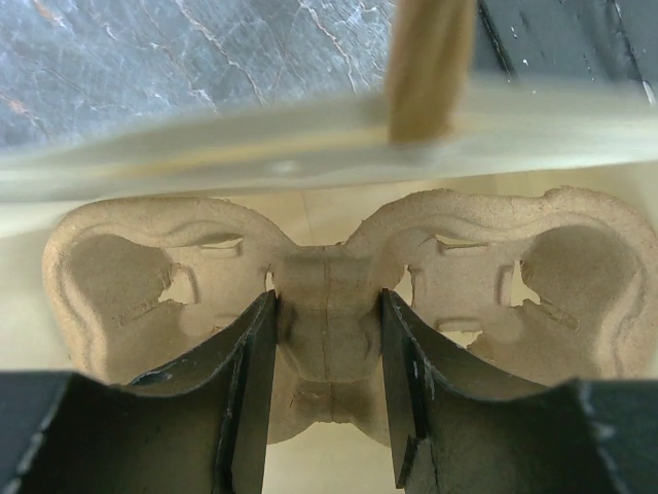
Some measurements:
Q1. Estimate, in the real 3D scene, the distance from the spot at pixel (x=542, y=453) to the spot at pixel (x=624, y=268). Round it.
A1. ~5 in

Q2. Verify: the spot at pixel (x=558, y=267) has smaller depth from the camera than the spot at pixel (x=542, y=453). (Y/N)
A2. N

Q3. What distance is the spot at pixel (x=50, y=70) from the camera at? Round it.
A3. Around 14 in.

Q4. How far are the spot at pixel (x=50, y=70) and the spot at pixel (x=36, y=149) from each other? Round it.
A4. Best guess: 3 in.

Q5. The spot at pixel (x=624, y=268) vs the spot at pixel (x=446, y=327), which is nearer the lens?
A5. The spot at pixel (x=624, y=268) is the nearer one.

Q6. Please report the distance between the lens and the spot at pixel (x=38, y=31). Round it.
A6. I'd estimate 14 in.

